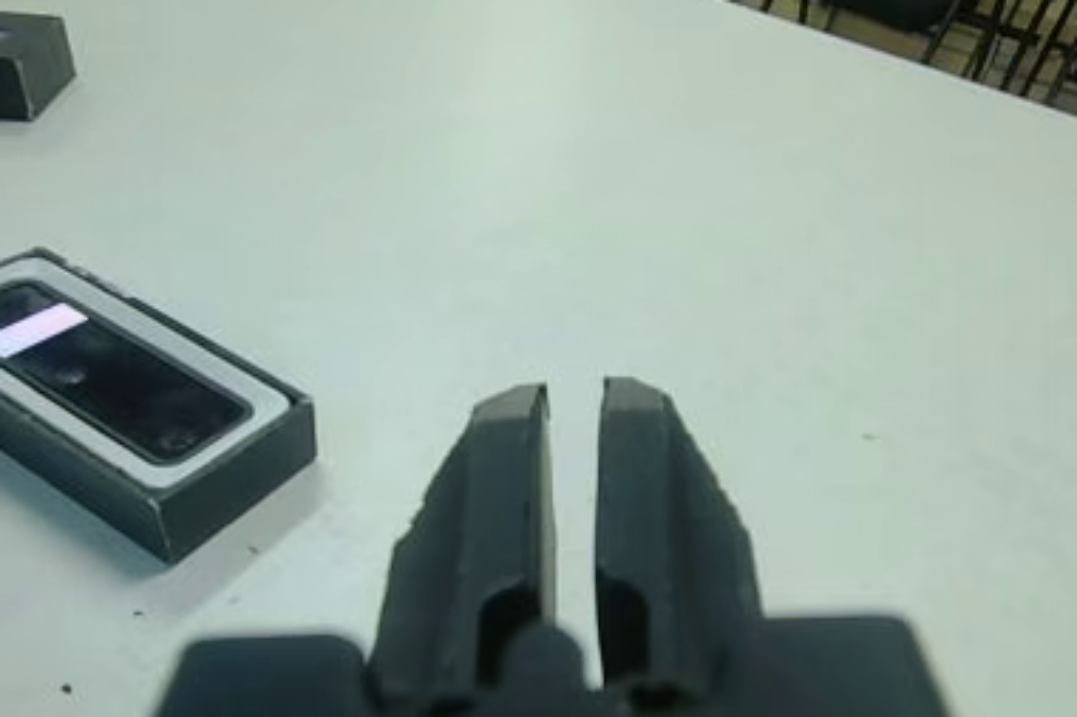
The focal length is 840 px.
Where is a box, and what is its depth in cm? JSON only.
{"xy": [165, 503], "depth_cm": 18.5}
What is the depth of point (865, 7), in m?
1.881
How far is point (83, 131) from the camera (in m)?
0.342
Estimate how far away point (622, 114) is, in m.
0.433
